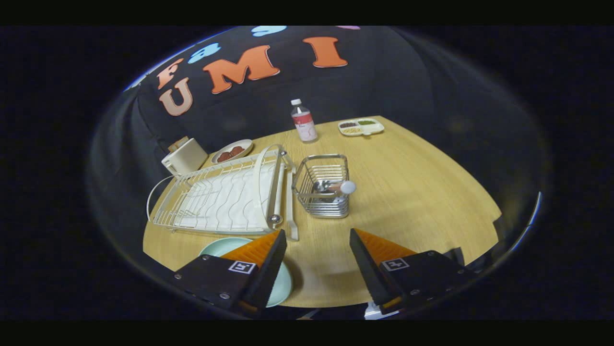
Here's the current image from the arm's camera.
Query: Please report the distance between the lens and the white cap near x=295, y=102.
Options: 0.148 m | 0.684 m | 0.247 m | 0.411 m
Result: 0.411 m
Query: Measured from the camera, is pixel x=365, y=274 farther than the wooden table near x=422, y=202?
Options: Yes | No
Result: No
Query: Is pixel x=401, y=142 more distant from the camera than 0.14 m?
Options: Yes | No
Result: Yes
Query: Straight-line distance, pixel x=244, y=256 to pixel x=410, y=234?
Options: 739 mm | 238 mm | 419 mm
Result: 238 mm
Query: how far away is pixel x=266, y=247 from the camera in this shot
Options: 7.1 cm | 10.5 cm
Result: 10.5 cm
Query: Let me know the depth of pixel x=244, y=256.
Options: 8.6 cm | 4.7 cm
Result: 8.6 cm
